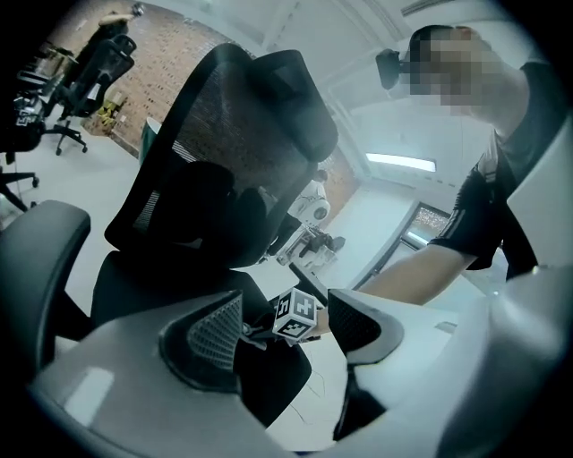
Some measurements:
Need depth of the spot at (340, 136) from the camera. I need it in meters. 2.29 m
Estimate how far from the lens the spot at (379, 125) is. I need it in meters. 1.61 m
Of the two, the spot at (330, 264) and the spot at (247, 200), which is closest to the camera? the spot at (247, 200)
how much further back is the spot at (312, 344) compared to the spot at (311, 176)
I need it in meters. 0.58 m
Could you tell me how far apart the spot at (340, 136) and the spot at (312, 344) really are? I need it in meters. 3.34 m
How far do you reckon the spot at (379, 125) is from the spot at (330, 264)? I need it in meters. 2.70 m
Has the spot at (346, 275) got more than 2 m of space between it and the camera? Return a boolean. true
